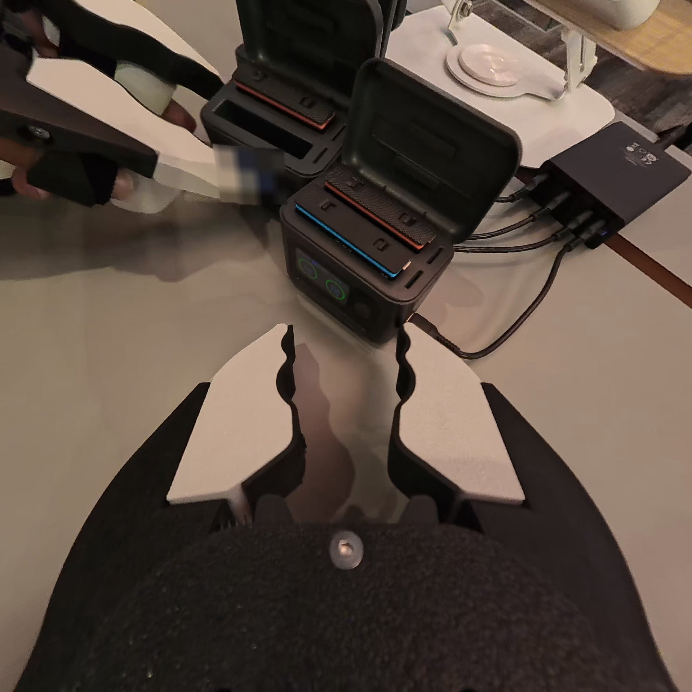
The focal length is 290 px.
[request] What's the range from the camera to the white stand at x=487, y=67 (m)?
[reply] 0.270 meters
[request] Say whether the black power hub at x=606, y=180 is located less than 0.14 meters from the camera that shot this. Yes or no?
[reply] No
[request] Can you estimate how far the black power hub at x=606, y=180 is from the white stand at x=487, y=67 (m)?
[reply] 0.167 meters
